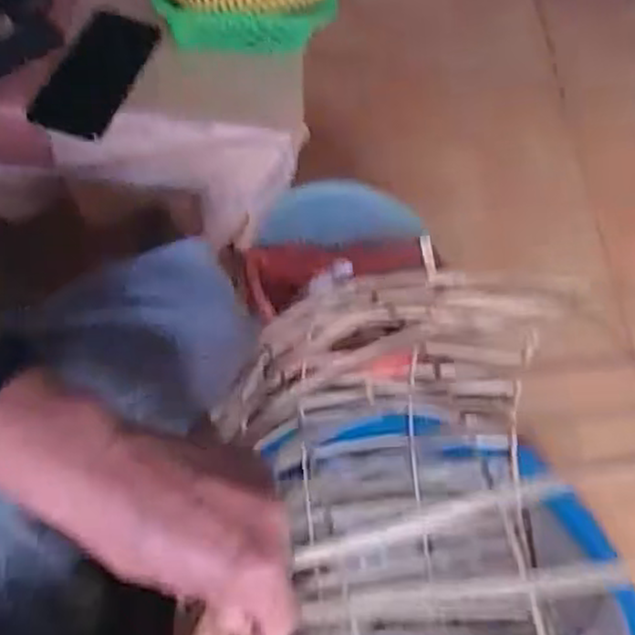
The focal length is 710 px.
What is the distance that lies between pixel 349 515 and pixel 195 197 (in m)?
0.41

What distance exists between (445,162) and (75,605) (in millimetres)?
1026

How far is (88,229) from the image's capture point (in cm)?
81.5

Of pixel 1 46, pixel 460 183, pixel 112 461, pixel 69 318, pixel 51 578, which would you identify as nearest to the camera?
pixel 112 461

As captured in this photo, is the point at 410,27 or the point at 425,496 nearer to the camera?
the point at 425,496

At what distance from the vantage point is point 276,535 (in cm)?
35.8

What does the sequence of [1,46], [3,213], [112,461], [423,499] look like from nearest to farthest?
[112,461], [1,46], [3,213], [423,499]

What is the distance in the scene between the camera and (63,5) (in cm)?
68.9

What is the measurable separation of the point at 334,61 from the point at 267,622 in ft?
3.75

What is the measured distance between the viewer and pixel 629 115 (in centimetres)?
148.5

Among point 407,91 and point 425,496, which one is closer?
point 425,496

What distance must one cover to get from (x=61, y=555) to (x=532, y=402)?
532 mm

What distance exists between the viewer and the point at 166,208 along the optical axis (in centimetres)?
76.6

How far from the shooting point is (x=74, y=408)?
0.34m

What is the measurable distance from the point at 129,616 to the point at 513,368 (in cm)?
46.8

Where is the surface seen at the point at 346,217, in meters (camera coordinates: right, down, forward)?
(0.033, -0.131, 0.916)

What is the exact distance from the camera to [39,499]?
0.34 m

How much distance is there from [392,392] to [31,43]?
545 mm

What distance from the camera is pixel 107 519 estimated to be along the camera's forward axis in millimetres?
344

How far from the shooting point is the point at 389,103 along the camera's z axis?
133.7cm

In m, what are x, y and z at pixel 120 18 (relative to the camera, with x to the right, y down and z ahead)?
(-0.205, -0.314, 0.691)

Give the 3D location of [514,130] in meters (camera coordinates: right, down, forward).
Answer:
(0.367, -0.364, 1.391)

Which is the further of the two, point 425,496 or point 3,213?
point 425,496
